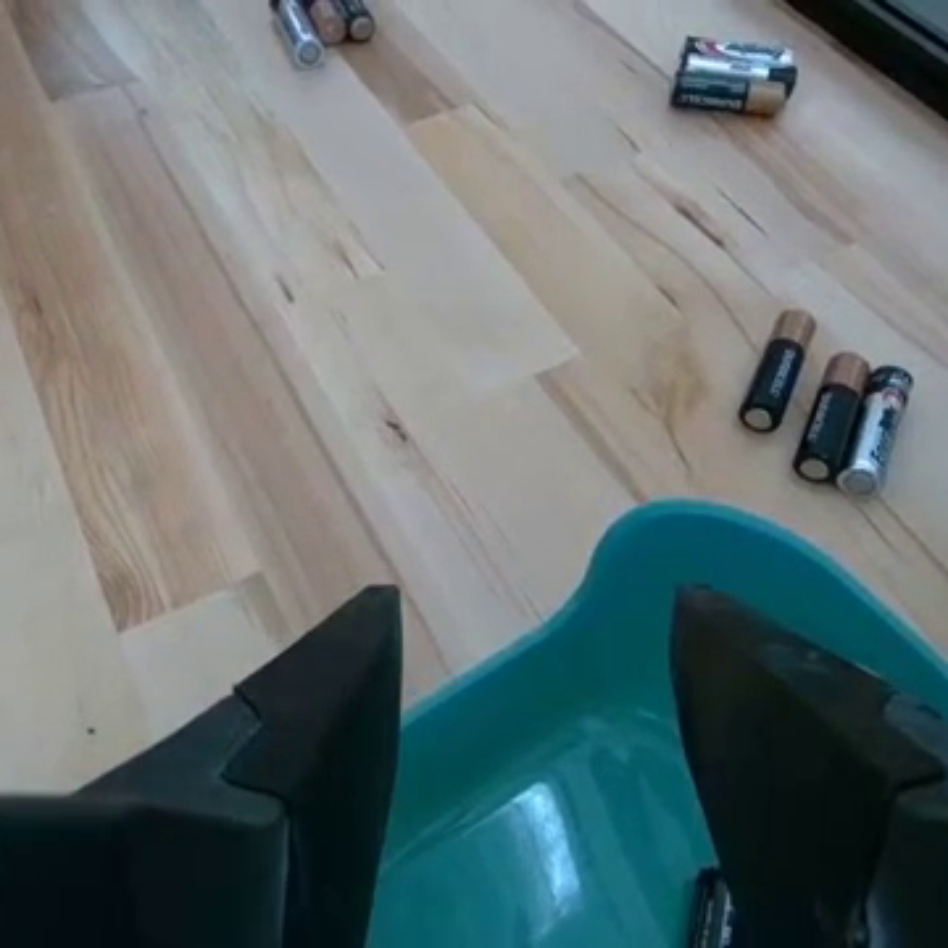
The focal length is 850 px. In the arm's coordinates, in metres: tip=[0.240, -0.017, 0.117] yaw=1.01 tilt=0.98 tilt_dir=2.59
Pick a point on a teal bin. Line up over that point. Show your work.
Teal bin: at (546, 843)
Where the gripper would land: (501, 844)
Offset right in the image ~ 0.011 m
Offset up in the image ~ 0.001 m
Image right, in the arm's axes = (cos(yaw), sin(yaw)) = (cos(1.01), sin(1.01)) = (0.532, 0.847)
Image up, in the arm's axes = (-sin(yaw), cos(yaw)) = (-0.847, 0.532)
Move = offset right * image right + offset up * image up = 0.011 * (0.532, 0.847) + 0.001 * (-0.847, 0.532) = (0.005, 0.010) m
New position = tip + move = (0.240, -0.017) + (0.005, 0.010) = (0.245, -0.007) m
Length of the move = sqrt(0.005**2 + 0.010**2) = 0.011 m
Already lined up (within 0.02 m)? 0.011 < 0.02, so yes
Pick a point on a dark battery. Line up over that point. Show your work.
Dark battery: at (820, 456)
Where the gripper would land: (501, 844)
Offset right in the image ~ 0.102 m
Offset up in the image ~ 0.112 m
Image right, in the arm's axes = (cos(yaw), sin(yaw)) = (cos(1.01), sin(1.01)) = (0.532, 0.847)
Image up, in the arm's axes = (-sin(yaw), cos(yaw)) = (-0.847, 0.532)
Move = offset right * image right + offset up * image up = 0.102 * (0.532, 0.847) + 0.112 * (-0.847, 0.532) = (-0.041, 0.146) m
New position = tip + move = (0.240, -0.017) + (-0.041, 0.146) = (0.199, 0.129) m
Length of the move = sqrt((-0.041)**2 + 0.146**2) = 0.152 m
Already lined up (within 0.02 m)? 0.152 >= 0.02, so no
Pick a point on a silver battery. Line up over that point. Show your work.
Silver battery: at (298, 43)
Where the gripper would land: (501, 844)
Offset right in the image ~ -0.083 m
Offset up in the image ~ 0.341 m
Image right, in the arm's axes = (cos(yaw), sin(yaw)) = (cos(1.01), sin(1.01)) = (0.532, 0.847)
Image up, in the arm's axes = (-sin(yaw), cos(yaw)) = (-0.847, 0.532)
Move = offset right * image right + offset up * image up = -0.083 * (0.532, 0.847) + 0.341 * (-0.847, 0.532) = (-0.333, 0.111) m
New position = tip + move = (0.240, -0.017) + (-0.333, 0.111) = (-0.093, 0.094) m
Length of the move = sqrt((-0.333)**2 + 0.111**2) = 0.351 m
Already lined up (within 0.02 m)? 0.351 >= 0.02, so no
